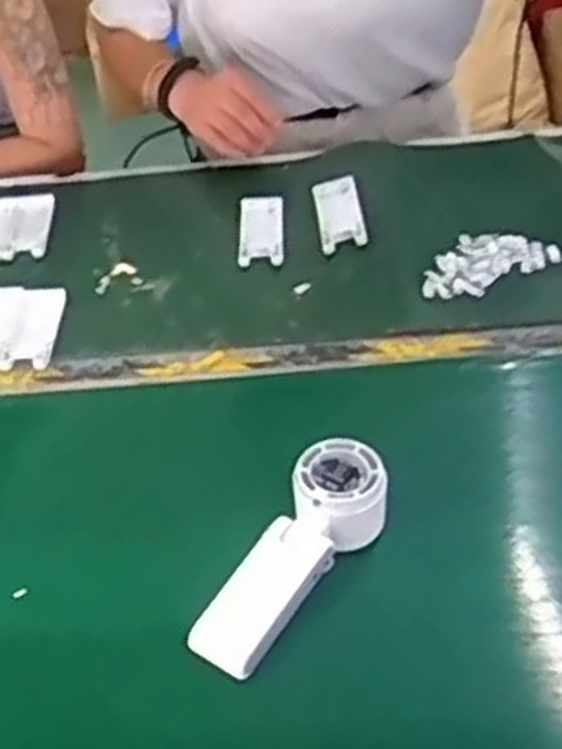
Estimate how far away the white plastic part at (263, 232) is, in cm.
92.0
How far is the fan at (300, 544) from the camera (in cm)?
61.0
